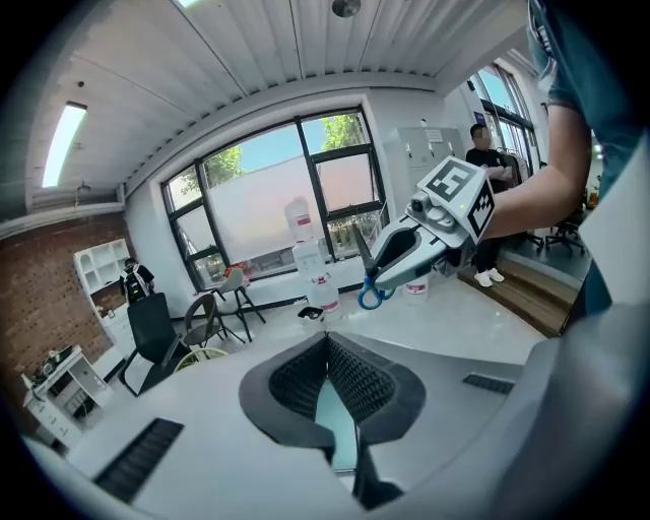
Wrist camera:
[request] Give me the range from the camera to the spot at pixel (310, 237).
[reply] 1.97 m
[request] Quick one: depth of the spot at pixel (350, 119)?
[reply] 2.04 m
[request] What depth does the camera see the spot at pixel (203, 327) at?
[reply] 1.41 m
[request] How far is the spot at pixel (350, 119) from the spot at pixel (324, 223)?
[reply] 1.86 m
